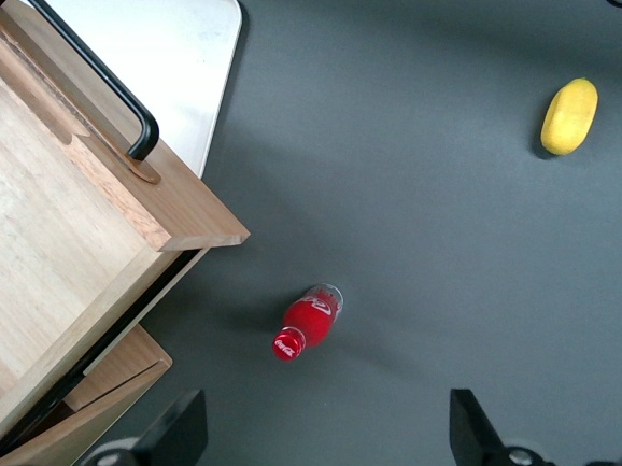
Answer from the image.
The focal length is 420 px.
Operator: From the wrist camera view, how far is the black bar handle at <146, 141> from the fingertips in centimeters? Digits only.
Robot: 24.2
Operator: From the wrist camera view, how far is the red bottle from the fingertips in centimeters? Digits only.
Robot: 28.9
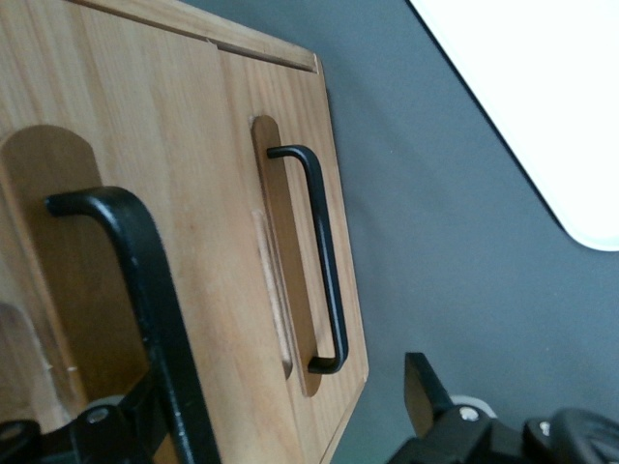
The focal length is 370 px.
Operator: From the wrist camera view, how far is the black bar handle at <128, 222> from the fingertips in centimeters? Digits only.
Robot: 8.5
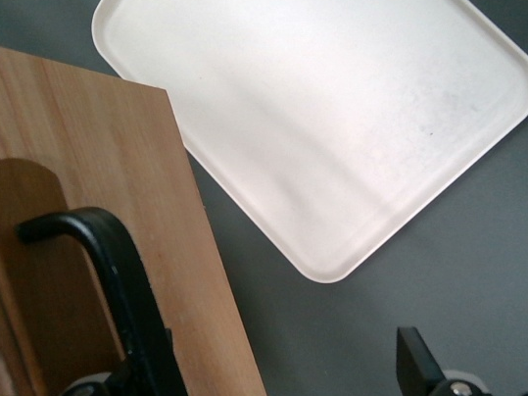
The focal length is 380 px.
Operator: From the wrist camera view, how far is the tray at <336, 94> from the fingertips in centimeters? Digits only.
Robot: 24.9
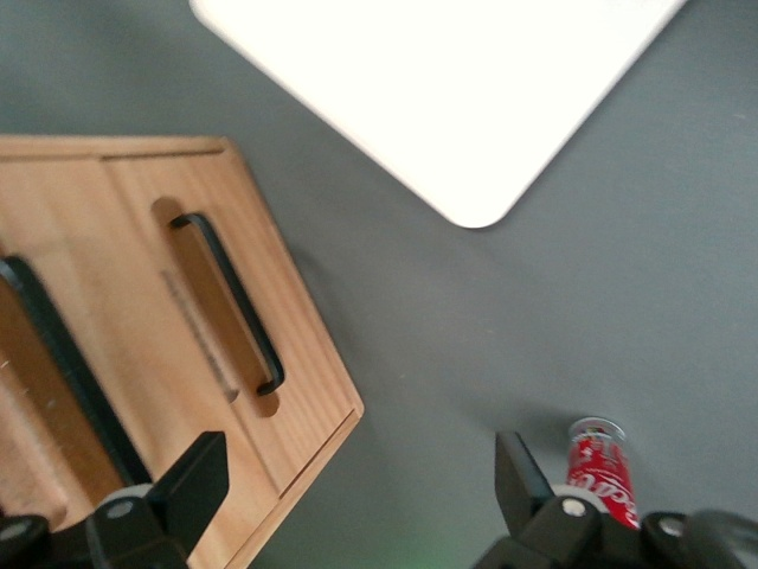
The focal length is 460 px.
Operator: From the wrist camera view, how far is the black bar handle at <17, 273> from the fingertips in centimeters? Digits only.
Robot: 21.4
